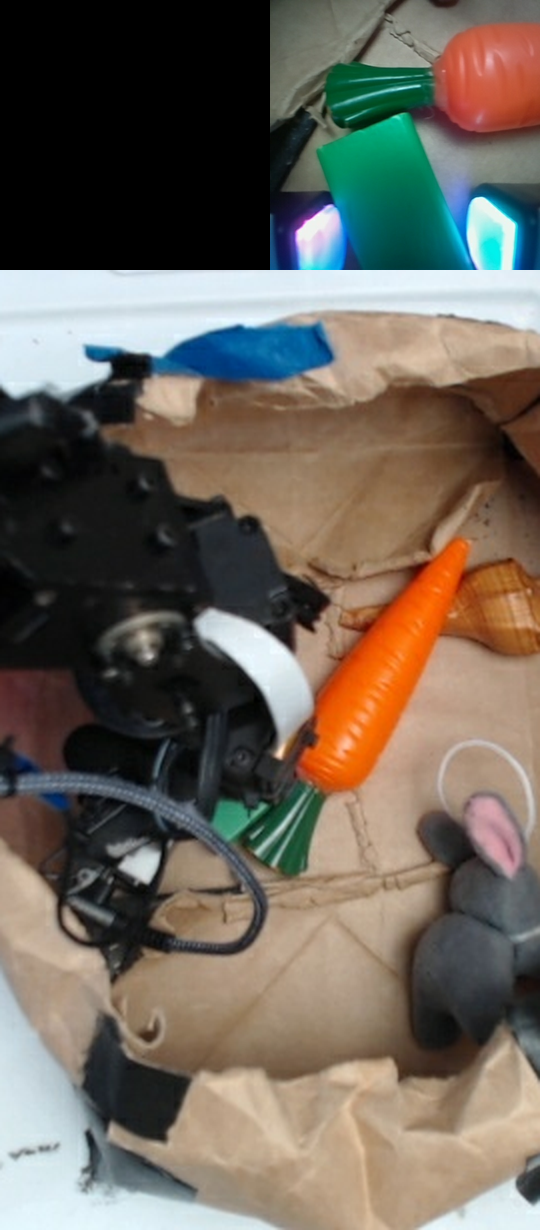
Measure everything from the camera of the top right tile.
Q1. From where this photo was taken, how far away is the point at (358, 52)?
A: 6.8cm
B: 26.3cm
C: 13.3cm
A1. A

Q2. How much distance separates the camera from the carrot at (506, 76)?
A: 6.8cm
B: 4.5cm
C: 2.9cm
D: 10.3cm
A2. B

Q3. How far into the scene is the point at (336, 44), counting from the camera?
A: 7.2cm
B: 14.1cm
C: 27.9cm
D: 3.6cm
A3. A

